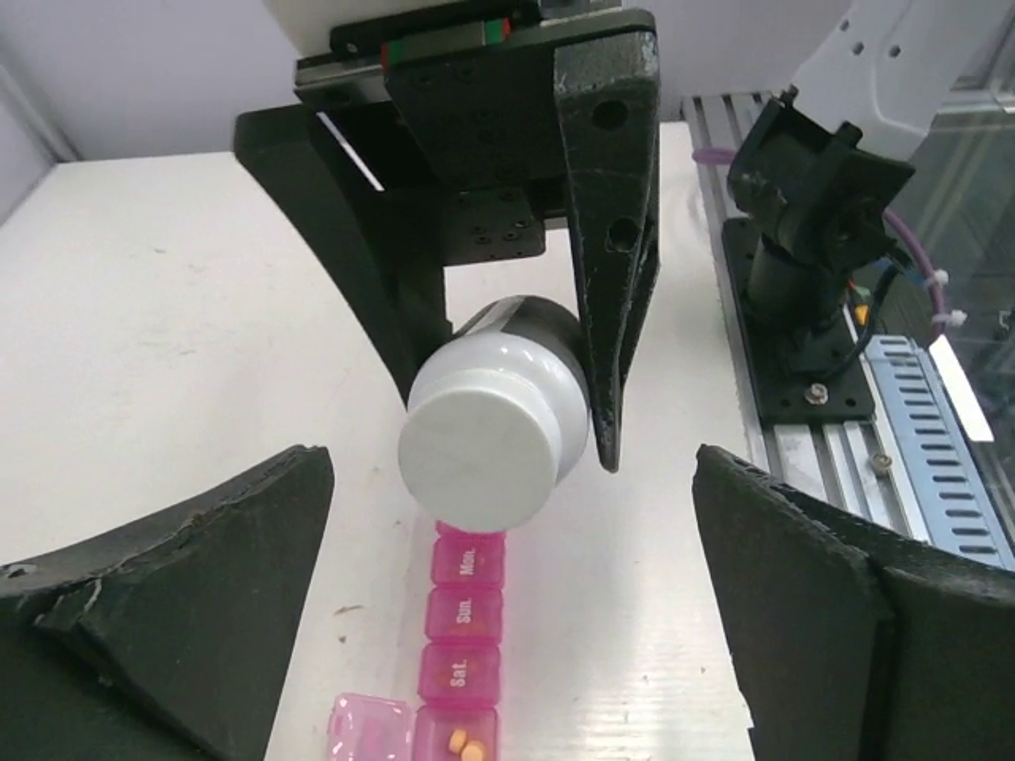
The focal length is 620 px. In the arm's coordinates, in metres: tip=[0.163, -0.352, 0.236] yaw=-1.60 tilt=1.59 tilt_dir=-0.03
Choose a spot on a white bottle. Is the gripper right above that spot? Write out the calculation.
White bottle: at (495, 428)
Spot straight below the gripper: (508, 462)
Error right in the picture ≈ -0.002 m
Error up in the picture ≈ 0.003 m
Picture right, in the arm's axes = (cos(yaw), sin(yaw)) = (cos(-1.60), sin(-1.60)) = (-0.029, -1.000)
Picture up, in the arm's axes = (-sin(yaw), cos(yaw)) = (1.000, -0.029)
Move = error right * picture right + error up * picture up = -0.002 * (-0.029, -1.000) + 0.003 * (1.000, -0.029) = (0.003, 0.002) m
Target = tip + move = (0.163, -0.352) + (0.003, 0.002) = (0.166, -0.350) m
Length of the move = sqrt(0.003^2 + 0.002^2) = 0.004 m
Lined up (within 0.02 m)? 0.004 < 0.02, so yes
